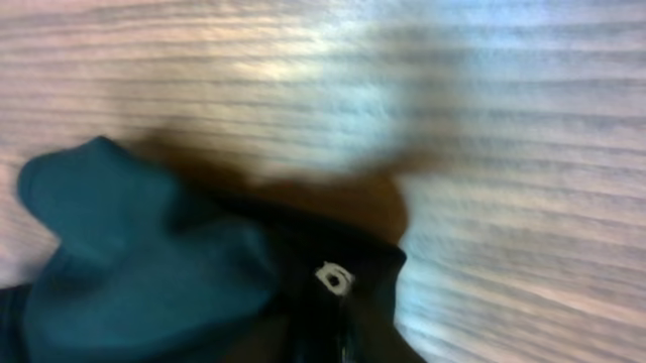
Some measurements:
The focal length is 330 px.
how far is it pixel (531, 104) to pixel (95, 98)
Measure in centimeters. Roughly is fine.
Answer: 18 cm
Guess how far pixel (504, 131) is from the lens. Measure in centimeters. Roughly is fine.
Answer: 11 cm
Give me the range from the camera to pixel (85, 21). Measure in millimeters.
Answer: 143 mm
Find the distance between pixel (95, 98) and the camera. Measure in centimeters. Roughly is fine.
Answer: 15 cm
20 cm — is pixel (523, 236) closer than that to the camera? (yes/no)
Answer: Yes
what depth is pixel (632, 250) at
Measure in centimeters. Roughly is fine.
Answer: 11 cm
